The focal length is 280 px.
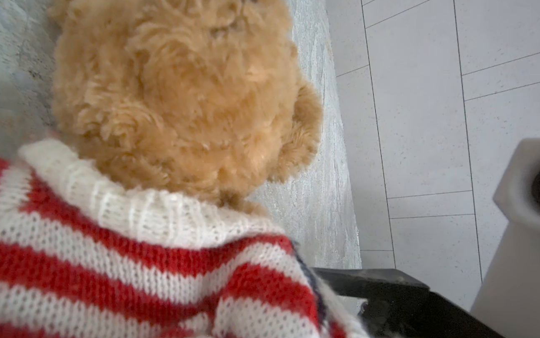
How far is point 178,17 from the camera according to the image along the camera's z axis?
0.290 feet

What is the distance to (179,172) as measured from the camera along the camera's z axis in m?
0.09

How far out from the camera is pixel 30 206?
0.217ft

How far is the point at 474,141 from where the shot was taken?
545mm

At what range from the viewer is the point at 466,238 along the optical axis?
1.839ft

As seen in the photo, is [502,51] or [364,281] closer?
[364,281]

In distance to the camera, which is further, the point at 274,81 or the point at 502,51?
the point at 502,51

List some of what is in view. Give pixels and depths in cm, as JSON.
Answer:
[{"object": "teddy bear", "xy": [179, 78], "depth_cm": 8.7}, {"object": "red-and-white striped sweater", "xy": [65, 282], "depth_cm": 6.5}]

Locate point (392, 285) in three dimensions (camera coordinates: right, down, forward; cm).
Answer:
(5.5, 5.1, 14.0)

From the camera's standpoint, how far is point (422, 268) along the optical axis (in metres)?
0.59

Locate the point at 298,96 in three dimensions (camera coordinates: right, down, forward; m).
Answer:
(0.011, -0.029, 0.131)

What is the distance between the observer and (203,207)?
0.09m

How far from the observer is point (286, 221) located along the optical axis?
31.2 centimetres

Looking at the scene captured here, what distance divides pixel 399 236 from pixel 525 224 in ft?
1.67

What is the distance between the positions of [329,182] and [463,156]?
249 millimetres

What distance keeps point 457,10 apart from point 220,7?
56.5cm

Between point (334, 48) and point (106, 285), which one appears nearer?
point (106, 285)

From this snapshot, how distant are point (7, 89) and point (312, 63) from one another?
1.326ft
